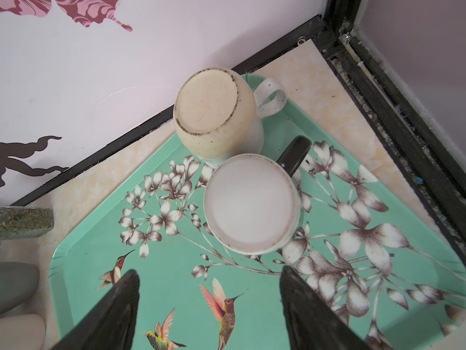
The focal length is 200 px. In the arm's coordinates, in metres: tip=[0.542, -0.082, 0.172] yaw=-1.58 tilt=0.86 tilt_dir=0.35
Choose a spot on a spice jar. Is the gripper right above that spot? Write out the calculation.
Spice jar: pixel (16, 222)
Spot straight below the gripper: (255, 253)
Gap right in the picture ≈ -0.381 m
Gap up in the picture ≈ 0.039 m
Picture right, in the arm's axes = (cos(yaw), sin(yaw)) = (cos(-1.58), sin(-1.58)) = (-0.009, -1.000)
Picture up, in the arm's axes = (-sin(yaw), cos(yaw)) = (1.000, -0.009)
Move = gap right × picture right + gap up × picture up = -0.381 × (-0.009, -1.000) + 0.039 × (1.000, -0.009) = (0.042, 0.381) m
Goal = tip + move = (0.542, -0.082) + (0.042, 0.381) = (0.584, 0.299) m
Length of the move = √(0.042² + 0.381²) = 0.383 m
Lined up (within 0.02 m)? 0.383 ≥ 0.02, so no
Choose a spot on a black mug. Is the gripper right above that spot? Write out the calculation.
Black mug: pixel (251, 203)
Spot straight below the gripper: (255, 253)
Gap right in the picture ≈ 0.017 m (measured in the arm's xy plane; from this camera angle, the point appears left of the landing spot)
Gap up in the picture ≈ 0.039 m
Picture right, in the arm's axes = (cos(yaw), sin(yaw)) = (cos(-1.58), sin(-1.58)) = (-0.009, -1.000)
Picture up, in the arm's axes = (-sin(yaw), cos(yaw)) = (1.000, -0.009)
Move = gap right × picture right + gap up × picture up = 0.017 × (-0.009, -1.000) + 0.039 × (1.000, -0.009) = (0.039, -0.017) m
Goal = tip + move = (0.542, -0.082) + (0.039, -0.017) = (0.581, -0.099) m
Length of the move = √(0.039² + (-0.017)²) = 0.043 m
Lined up (within 0.02 m)? 0.043 ≥ 0.02, so no
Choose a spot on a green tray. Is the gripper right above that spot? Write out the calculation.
Green tray: pixel (178, 288)
Spot straight below the gripper: (255, 253)
Gap right in the picture ≈ -0.101 m
Gap up in the picture ≈ -0.041 m
Picture right, in the arm's axes = (cos(yaw), sin(yaw)) = (cos(-1.58), sin(-1.58)) = (-0.009, -1.000)
Picture up, in the arm's axes = (-sin(yaw), cos(yaw)) = (1.000, -0.009)
Move = gap right × picture right + gap up × picture up = -0.101 × (-0.009, -1.000) + (-0.041) × (1.000, -0.009) = (-0.040, 0.101) m
Goal = tip + move = (0.542, -0.082) + (-0.040, 0.101) = (0.502, 0.019) m
Length of the move = √((-0.040)² + 0.101²) = 0.109 m
Lined up (within 0.02 m)? 0.109 ≥ 0.02, so no
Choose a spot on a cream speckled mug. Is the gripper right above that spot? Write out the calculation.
Cream speckled mug: pixel (216, 111)
Spot straight below the gripper: (255, 253)
Gap right in the picture ≈ -0.010 m
Gap up in the picture ≈ 0.119 m
Picture right, in the arm's axes = (cos(yaw), sin(yaw)) = (cos(-1.58), sin(-1.58)) = (-0.009, -1.000)
Picture up, in the arm's axes = (-sin(yaw), cos(yaw)) = (1.000, -0.009)
Move = gap right × picture right + gap up × picture up = -0.010 × (-0.009, -1.000) + 0.119 × (1.000, -0.009) = (0.119, 0.009) m
Goal = tip + move = (0.542, -0.082) + (0.119, 0.009) = (0.661, -0.073) m
Length of the move = √(0.119² + 0.009²) = 0.119 m
Lined up (within 0.02 m)? 0.119 ≥ 0.02, so no
